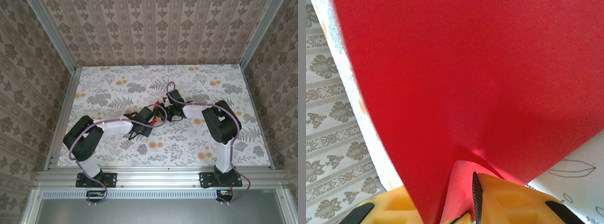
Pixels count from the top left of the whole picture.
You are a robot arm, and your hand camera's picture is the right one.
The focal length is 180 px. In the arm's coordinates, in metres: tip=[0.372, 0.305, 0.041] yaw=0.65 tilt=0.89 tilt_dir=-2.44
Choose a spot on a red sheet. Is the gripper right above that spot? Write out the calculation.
Red sheet: pixel (469, 70)
Going straight down, the gripper lands at: (458, 181)
Error right in the image ≈ -0.006 m, after correcting for the viewing angle (in raw pixels, the point is right of the landing spot)
Error up in the image ≈ 0.055 m
Image right, in the arm's axes = (cos(yaw), sin(yaw)) = (cos(0.65), sin(0.65)) = (0.796, 0.605)
Image up, in the arm's axes = (-sin(yaw), cos(yaw)) = (-0.605, 0.796)
Move = error right × image right + error up × image up = -0.006 × (0.796, 0.605) + 0.055 × (-0.605, 0.796) = (-0.038, 0.040) m
Target = tip + move = (0.372, 0.305) + (-0.038, 0.040) = (0.334, 0.345) m
Length of the move = √((-0.038)² + 0.040²) = 0.055 m
Lined up (within 0.02 m)? 0.055 ≥ 0.02, so no
